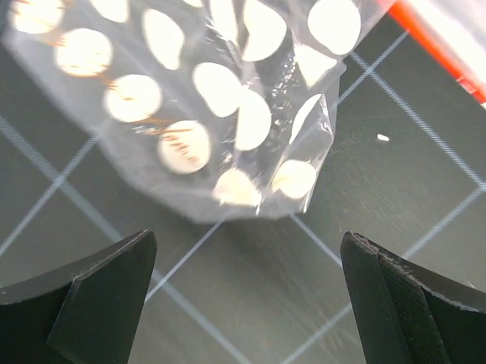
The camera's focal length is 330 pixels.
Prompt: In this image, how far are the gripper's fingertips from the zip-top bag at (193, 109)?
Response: approximately 0.101 m

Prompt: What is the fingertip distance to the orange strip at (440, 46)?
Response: approximately 0.185 m

